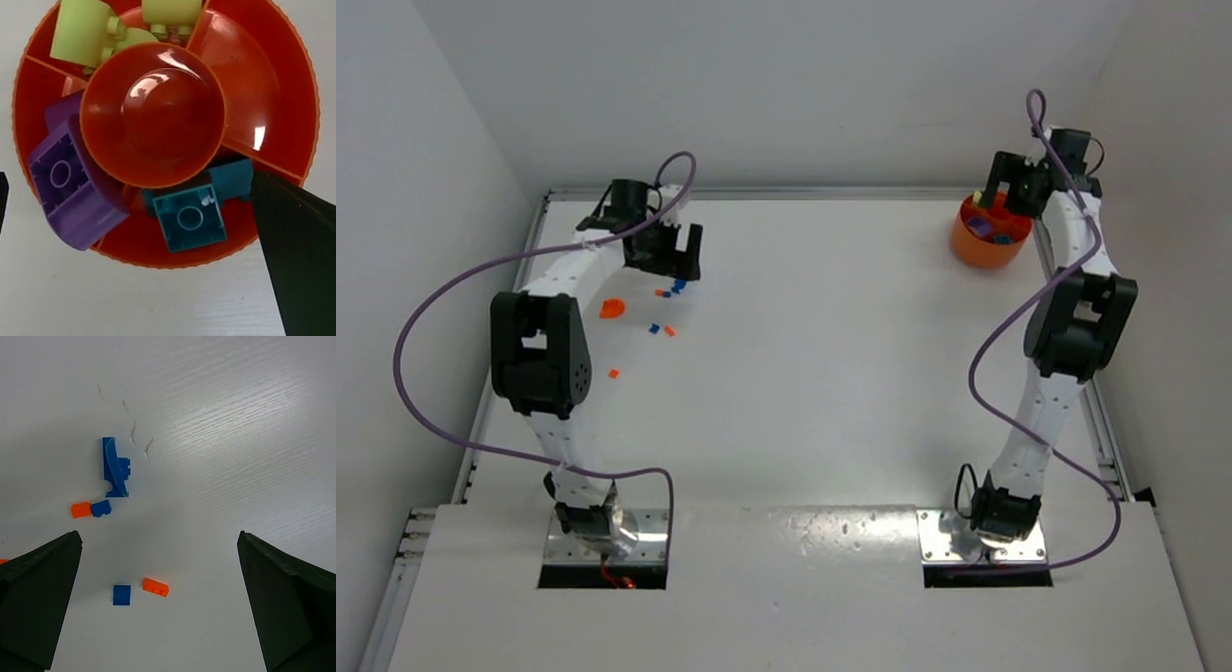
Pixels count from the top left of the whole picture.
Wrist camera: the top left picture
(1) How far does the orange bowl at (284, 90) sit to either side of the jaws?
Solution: It comes to 8.3 centimetres right.
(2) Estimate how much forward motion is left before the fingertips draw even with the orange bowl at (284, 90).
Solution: Approximately 7.4 centimetres.
